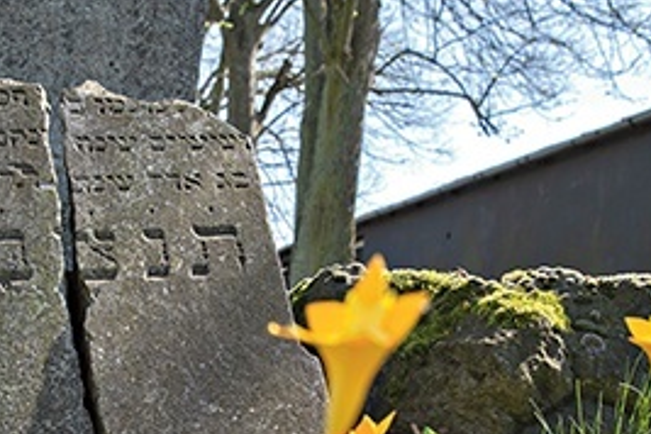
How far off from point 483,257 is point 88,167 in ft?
36.5

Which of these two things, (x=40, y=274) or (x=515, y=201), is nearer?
(x=40, y=274)

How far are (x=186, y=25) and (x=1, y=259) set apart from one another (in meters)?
2.10

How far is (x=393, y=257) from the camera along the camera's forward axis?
16.2m

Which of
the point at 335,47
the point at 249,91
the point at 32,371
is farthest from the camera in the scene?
the point at 249,91

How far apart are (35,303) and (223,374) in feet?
2.02

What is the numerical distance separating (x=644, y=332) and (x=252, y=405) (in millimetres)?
1669

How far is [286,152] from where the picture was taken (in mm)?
16986

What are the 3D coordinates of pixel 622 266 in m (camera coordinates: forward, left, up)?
(12.38, -3.18, -0.55)

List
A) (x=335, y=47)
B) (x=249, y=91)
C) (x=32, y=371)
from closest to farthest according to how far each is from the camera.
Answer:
1. (x=32, y=371)
2. (x=335, y=47)
3. (x=249, y=91)

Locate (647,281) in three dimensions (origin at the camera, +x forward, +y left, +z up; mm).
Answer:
(3936, -1092, -226)

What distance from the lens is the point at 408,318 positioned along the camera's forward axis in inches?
42.1

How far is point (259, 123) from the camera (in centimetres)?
1742

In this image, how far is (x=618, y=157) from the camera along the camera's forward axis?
1254 centimetres

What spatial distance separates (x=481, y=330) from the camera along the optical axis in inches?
142

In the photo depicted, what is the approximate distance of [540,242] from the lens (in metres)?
13.5

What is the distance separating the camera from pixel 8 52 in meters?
4.87

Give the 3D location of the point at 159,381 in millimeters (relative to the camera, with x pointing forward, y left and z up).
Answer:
(3320, 501, -498)

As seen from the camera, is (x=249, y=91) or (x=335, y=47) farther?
(x=249, y=91)

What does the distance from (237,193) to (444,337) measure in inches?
32.4

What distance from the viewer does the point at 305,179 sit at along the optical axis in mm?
11087

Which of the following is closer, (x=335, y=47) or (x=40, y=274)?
(x=40, y=274)

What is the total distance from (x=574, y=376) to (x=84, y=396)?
60.8 inches
